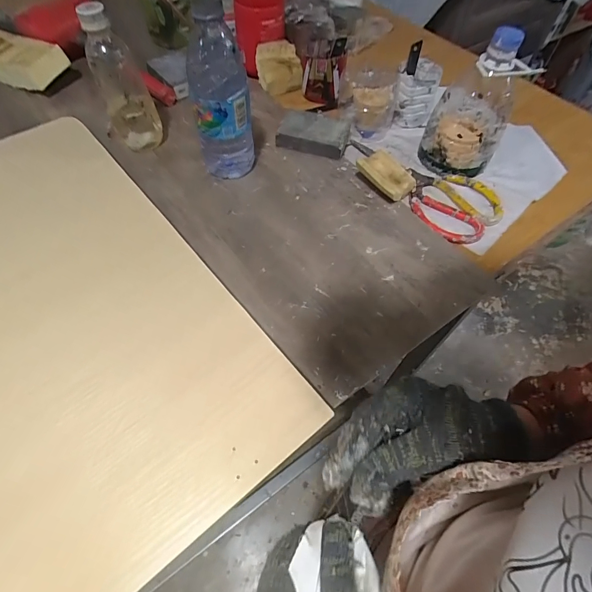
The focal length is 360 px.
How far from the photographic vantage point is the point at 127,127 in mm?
479

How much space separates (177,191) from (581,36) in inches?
90.50

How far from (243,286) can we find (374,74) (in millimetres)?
360

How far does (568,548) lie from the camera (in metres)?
0.164

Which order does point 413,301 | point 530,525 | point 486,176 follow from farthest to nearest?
1. point 486,176
2. point 413,301
3. point 530,525

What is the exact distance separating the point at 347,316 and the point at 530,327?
1.274m

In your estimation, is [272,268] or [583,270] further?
[583,270]

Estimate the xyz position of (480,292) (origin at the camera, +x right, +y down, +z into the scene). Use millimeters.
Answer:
(206, -4, 400)

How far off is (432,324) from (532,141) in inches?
15.34

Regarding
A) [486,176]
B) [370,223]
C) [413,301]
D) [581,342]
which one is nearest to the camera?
[413,301]

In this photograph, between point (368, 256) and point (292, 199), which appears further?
point (292, 199)

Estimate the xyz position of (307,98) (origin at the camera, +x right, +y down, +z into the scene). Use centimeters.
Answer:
(1.9, -33.4, 60.4)

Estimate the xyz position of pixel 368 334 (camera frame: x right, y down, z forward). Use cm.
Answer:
(7.5, 4.0, 37.0)

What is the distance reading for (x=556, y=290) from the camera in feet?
4.664

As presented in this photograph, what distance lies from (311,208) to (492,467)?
1.147ft

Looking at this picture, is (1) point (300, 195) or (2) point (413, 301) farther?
(1) point (300, 195)

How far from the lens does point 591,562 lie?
6.09 inches

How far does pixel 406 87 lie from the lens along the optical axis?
1.722 feet

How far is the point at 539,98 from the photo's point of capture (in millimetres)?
604

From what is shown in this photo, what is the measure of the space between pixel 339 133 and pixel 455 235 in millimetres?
218

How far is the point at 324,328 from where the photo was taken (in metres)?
0.373

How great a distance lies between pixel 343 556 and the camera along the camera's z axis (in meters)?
0.218

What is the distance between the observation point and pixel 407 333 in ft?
1.214
